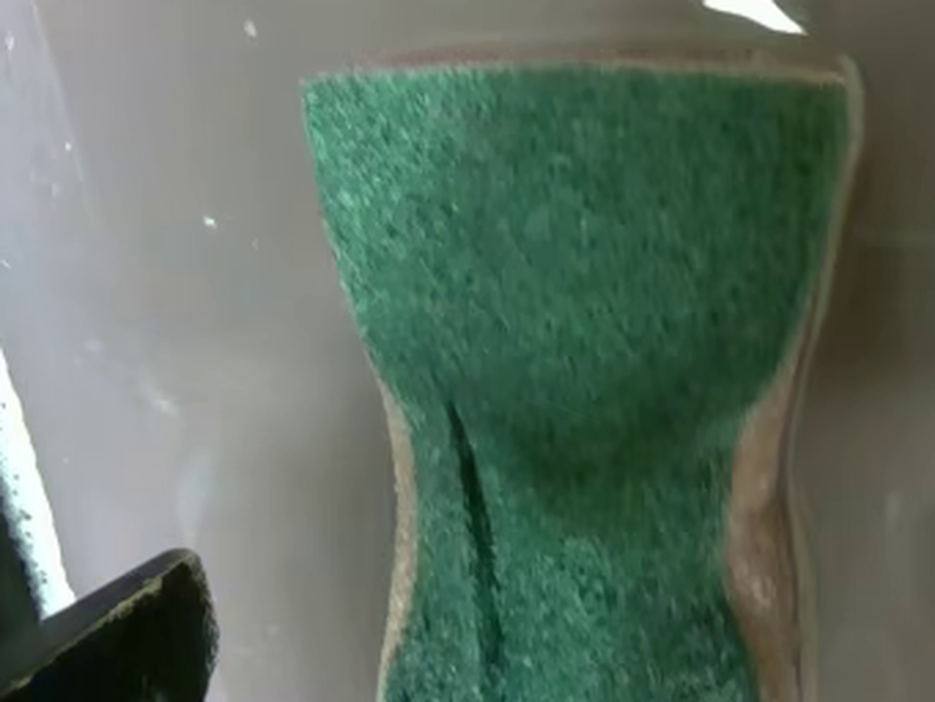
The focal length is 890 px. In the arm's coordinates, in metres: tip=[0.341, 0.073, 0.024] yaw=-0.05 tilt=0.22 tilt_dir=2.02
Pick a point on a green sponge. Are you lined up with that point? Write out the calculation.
Green sponge: pixel (579, 335)
Going straight down, the gripper lands at: (590, 601)
Gap right in the image ~ -0.001 m
Gap up in the image ~ 0.030 m
Image right, in the arm's axes = (cos(yaw), sin(yaw)) = (cos(-0.05), sin(-0.05)) = (0.999, -0.050)
Image up, in the arm's axes = (-sin(yaw), cos(yaw)) = (0.050, 0.999)
Move = gap right * image right + gap up * image up = -0.001 * (0.999, -0.050) + 0.030 * (0.050, 0.999) = (0.001, 0.030) m
Target = tip + move = (0.341, 0.073) + (0.001, 0.030) = (0.342, 0.103) m
Distance to move = sqrt(0.001**2 + 0.030**2) = 0.030 m
Lined up (within 0.02 m)? 0.030 >= 0.02, so no
